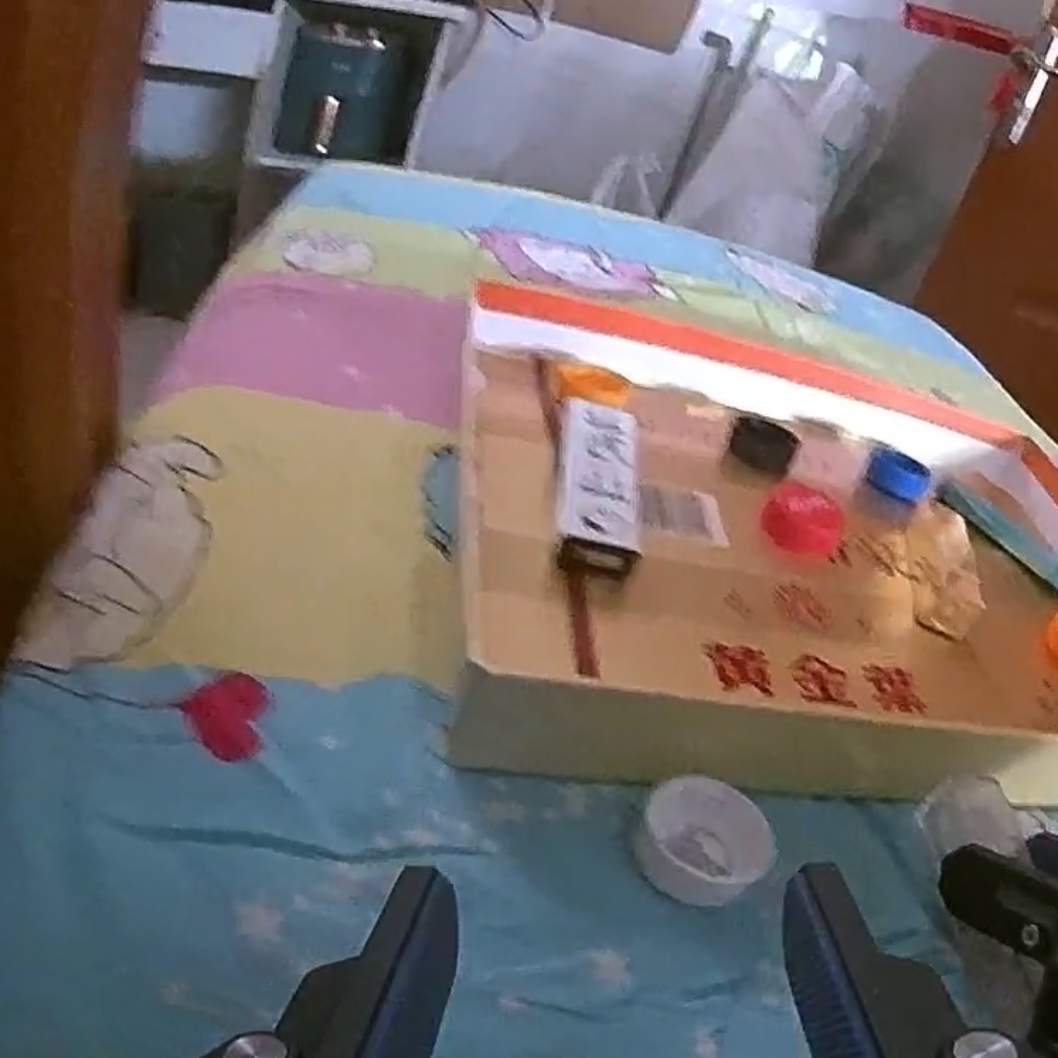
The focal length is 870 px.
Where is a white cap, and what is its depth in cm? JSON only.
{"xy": [707, 839], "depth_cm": 19.0}
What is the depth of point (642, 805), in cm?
19.6
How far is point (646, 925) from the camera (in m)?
0.18
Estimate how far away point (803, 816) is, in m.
0.22
